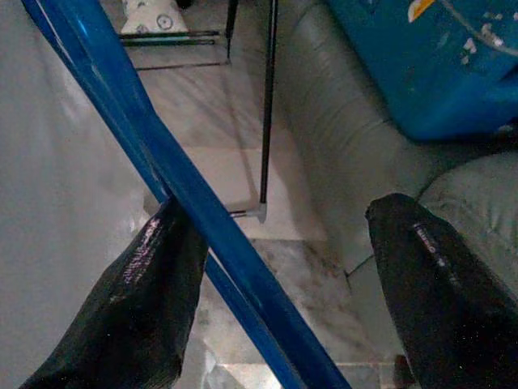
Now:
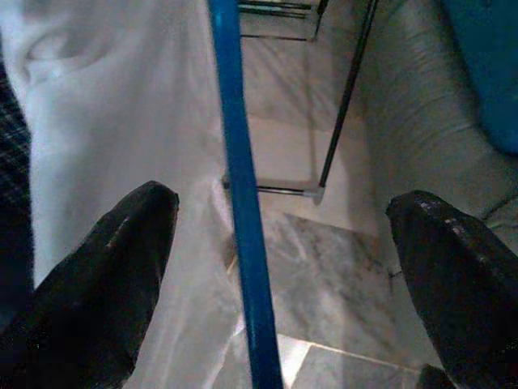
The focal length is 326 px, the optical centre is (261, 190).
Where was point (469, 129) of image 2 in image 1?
[383, 123]
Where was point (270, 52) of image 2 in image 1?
[187, 80]
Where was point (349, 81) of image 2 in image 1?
[267, 97]
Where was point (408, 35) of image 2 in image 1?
[312, 46]
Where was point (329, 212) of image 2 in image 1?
[276, 227]
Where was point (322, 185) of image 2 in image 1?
[263, 202]
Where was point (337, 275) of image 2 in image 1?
[297, 288]
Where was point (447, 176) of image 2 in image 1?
[374, 170]
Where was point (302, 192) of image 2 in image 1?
[245, 212]
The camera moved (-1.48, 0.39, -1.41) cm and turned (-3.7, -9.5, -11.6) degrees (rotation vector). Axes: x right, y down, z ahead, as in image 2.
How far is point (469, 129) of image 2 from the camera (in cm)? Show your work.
Same point in image 1: (383, 123)
Lens distortion: small
Corrected for the turn = (383, 123) rotated by (3.7, 9.5, 11.6) degrees = (466, 129)
Parallax in x = 466 - 469 = -3 px, too small to triangulate
Depth ≈ 48.2 cm
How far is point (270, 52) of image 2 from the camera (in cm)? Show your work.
Same point in image 1: (187, 80)
Lens distortion: small
Corrected for the turn = (187, 80) rotated by (3.7, 9.5, 11.6) degrees = (266, 51)
Parallax in x = 266 - 270 = -4 px, too small to triangulate
Depth ≈ 108.8 cm
